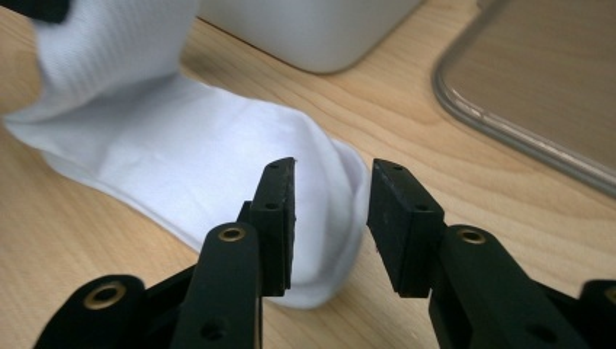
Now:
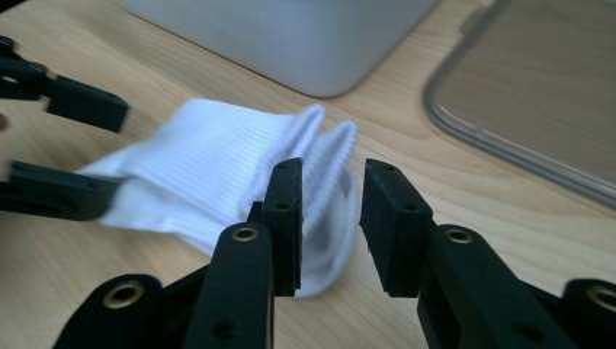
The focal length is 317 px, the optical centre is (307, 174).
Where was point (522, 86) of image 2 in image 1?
[544, 70]
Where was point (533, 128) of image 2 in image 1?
[556, 118]
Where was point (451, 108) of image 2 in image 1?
[463, 91]
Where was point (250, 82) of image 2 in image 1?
[239, 53]
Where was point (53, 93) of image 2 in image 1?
moved
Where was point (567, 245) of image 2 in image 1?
[591, 253]
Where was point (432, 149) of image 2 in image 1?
[440, 136]
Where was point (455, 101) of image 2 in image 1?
[468, 83]
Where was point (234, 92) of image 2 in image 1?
[221, 63]
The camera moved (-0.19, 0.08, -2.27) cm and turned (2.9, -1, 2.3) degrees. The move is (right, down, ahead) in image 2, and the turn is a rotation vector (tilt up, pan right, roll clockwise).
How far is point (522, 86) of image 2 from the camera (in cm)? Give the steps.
Match in image 1: (544, 70)
Lens distortion: small
Corrected for the turn = (544, 70) rotated by (-2.9, 1, -2.3) degrees = (545, 77)
Shift in x = 545 - 522 = 23 px
Pixels from centre = 545 - 307 = 238 px
Depth = (focal length · move right - pixels from centre · move ahead) / shift = (317 · (-0.19) - 238 · (-2.27)) / 23 = (-60.23 - (-540.26)) / 23 = 480.03 / 23 = 20.9 cm
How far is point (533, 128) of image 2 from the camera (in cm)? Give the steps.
Match in image 1: (556, 118)
Lens distortion: small
Corrected for the turn = (556, 118) rotated by (-2.9, 1, -2.3) degrees = (561, 124)
Shift in x = 561 - 533 = 28 px
Pixels from centre = 561 - 307 = 254 px
Depth = (focal length · move right - pixels from centre · move ahead) / shift = (317 · (-0.19) - 254 · (-2.27)) / 28 = (-60.23 - (-576.58)) / 28 = 516.35 / 28 = 18.4 cm
